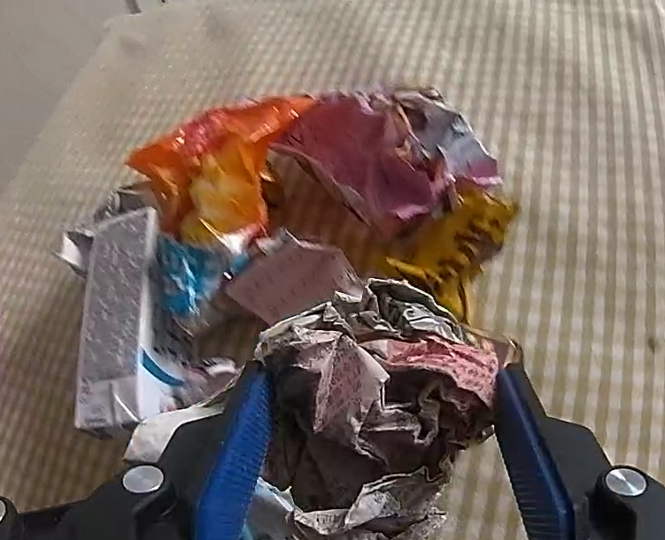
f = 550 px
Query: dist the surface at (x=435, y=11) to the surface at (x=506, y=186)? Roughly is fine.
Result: About 0.17 m
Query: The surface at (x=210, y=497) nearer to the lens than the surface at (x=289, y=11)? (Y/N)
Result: Y
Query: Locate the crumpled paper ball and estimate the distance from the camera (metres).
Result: (x=382, y=400), 0.11 m
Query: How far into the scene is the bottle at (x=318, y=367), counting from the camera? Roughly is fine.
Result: The camera can't see the bottle from here.
